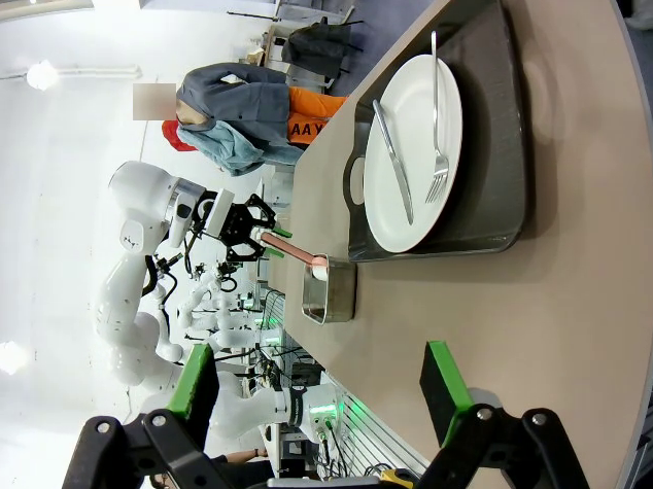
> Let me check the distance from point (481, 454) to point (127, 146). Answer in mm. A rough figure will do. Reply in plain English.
~4868 millimeters
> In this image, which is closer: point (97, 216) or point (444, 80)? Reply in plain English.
The nearer one is point (444, 80).
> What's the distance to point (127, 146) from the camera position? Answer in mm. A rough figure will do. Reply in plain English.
About 4064 millimeters.
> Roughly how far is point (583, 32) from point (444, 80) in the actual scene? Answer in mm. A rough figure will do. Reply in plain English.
It's about 184 millimeters.
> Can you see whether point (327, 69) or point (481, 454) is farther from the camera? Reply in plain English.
Point (327, 69) is the more distant one.
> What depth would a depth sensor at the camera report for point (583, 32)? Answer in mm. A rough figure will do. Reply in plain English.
The depth is 215 millimeters.
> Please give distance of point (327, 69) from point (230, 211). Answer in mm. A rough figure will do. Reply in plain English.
approx 3113 millimeters
